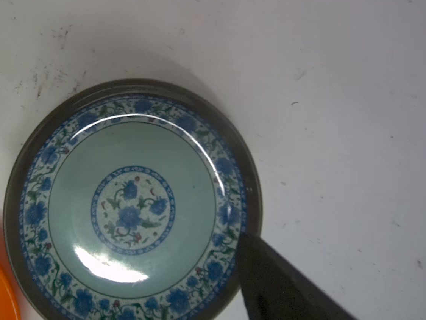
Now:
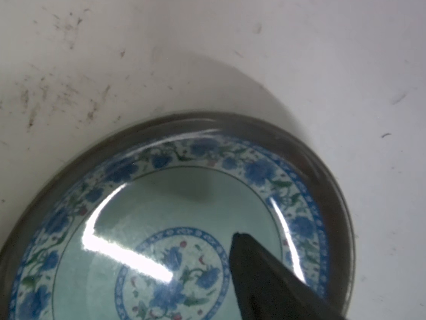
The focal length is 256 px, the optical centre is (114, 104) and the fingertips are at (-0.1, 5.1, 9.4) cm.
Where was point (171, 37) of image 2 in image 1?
[124, 39]
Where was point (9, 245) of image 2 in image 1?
[19, 166]
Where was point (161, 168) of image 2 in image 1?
[116, 122]
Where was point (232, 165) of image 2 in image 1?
[166, 121]
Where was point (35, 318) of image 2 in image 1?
[36, 223]
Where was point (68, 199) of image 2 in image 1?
[55, 139]
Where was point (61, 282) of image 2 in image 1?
[53, 201]
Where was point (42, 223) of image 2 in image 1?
[39, 153]
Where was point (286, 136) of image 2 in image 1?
[199, 98]
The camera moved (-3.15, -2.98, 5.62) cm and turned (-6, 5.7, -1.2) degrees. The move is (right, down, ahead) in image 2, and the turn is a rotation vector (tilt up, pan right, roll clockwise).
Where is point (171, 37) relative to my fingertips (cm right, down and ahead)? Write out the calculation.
Same point in image 1: (124, 39)
Lens distortion: small
Without the rotation = (124, 39) rotated by (6, -5.7, 1.2) degrees = (100, 9)
Disparity in x = 100 - 171 = -71 px
Pixels from centre = 100 - 114 = -14 px
Depth = (focal length * move right - pixels from centre * move ahead) / disparity = (256 * (-3.15) - (-14) * 5.62) / (-71) = (-806.4 - (-78.68)) / (-71) = -727.72 / (-71) = 10.2 cm
Right of the camera ~ 2.3 cm
Down from the camera ~ -2.5 cm
From the fingertips = (right, down, depth) - fingertips = (2.3, -2.5, 10.2) - (-0.1, 5.1, 9.4) = (2.4, -7.6, 0.8) cm
Would closing now pinch that exact spot? no
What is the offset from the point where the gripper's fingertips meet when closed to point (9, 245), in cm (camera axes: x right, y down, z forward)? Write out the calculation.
Same point in image 1: (19, 166)
Lens distortion: small
Without the rotation = (19, 166) rotated by (6, -5.7, 1.2) degrees = (-10, 138)
Disparity in y = 138 - 245 = -107 px
Pixels from centre = 138 - 104 = 34 px
Depth = (focal length * move down - pixels from centre * move ahead) / disparity = (256 * (-2.98) - 34 * 5.62) / (-107) = (-762.88 - 191.08) / (-107) = -953.96 / (-107) = 8.9 cm
Right of the camera ~ -3.7 cm
Down from the camera ~ 4.6 cm
From the fingertips = (right, down, depth) - fingertips = (-3.7, 4.6, 8.9) - (-0.1, 5.1, 9.4) = (-3.6, -0.5, -0.5) cm
Would closing now pinch that exact spot? maybe
